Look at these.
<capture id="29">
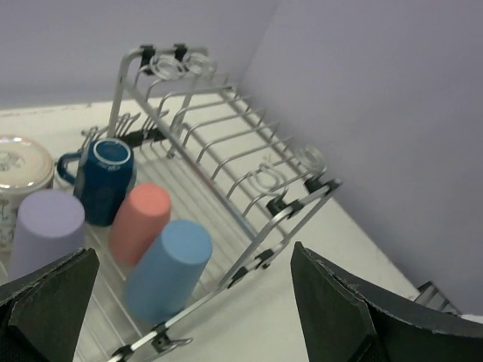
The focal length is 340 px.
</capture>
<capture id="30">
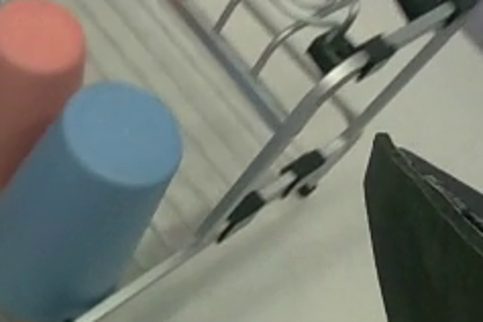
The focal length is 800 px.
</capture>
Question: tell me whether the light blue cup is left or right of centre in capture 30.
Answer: Left

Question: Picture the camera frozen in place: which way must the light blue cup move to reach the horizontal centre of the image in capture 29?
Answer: Right

